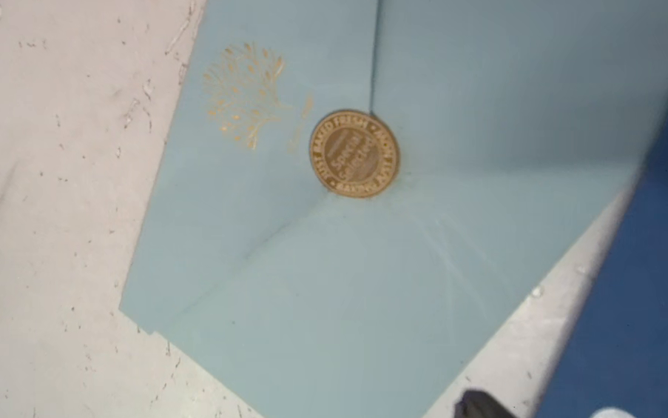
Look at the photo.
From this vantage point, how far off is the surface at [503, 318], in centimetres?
About 15.7 cm
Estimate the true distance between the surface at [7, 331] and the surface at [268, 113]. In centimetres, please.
About 20.5 cm
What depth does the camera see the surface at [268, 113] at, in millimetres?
About 149 mm
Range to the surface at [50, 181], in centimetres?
About 18.9 cm
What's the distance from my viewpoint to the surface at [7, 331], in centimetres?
About 24.7 cm
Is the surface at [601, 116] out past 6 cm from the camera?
Yes
